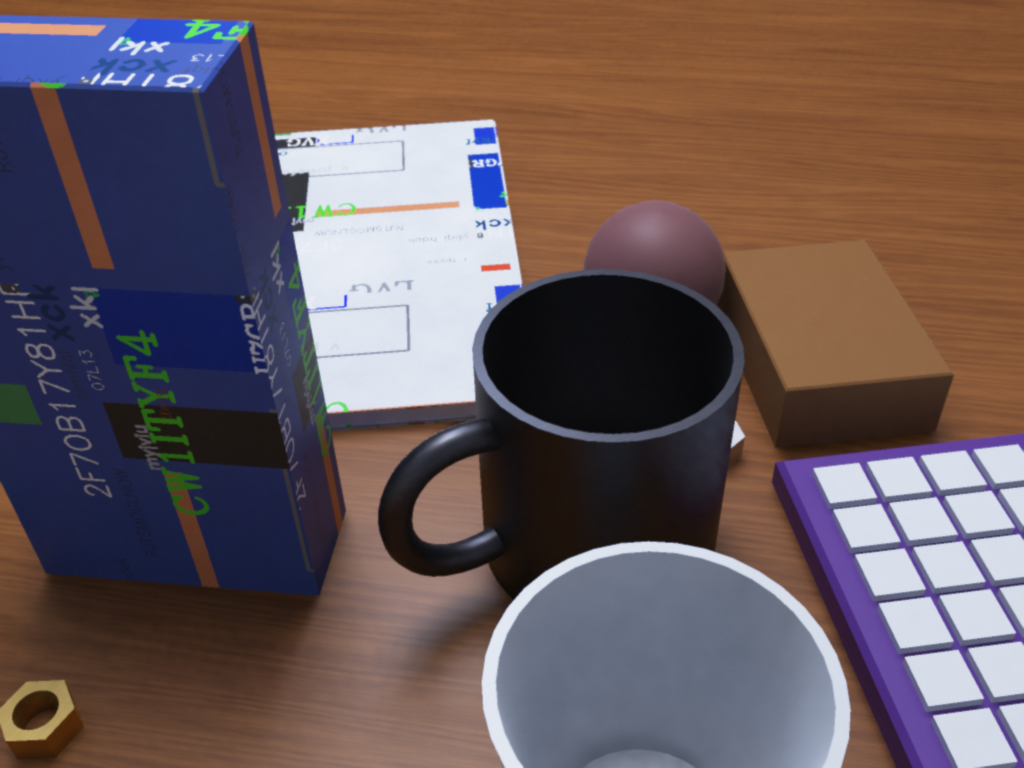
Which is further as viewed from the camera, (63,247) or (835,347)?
(835,347)

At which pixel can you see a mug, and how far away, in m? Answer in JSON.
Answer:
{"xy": [588, 382], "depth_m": 0.365}

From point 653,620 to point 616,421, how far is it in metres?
0.11

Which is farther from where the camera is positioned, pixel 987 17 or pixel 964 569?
pixel 987 17

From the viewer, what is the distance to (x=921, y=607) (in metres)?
0.32

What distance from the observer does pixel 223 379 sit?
287mm

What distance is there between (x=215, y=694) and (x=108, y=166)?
0.16 metres

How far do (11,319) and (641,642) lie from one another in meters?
0.19

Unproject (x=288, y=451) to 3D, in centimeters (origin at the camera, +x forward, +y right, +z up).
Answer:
(30.5, -6.4, -1.9)

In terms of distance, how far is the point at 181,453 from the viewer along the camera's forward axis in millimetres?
309

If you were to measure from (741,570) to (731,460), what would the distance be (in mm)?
133

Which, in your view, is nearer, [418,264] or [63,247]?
[63,247]

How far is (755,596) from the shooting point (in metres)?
0.26

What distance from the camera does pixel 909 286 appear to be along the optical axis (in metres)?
0.47

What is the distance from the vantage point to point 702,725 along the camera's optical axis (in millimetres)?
286

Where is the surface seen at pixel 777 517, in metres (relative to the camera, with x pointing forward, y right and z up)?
(0.368, 0.092, -0.046)

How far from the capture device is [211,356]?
0.28m

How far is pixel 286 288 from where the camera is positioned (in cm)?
29.5
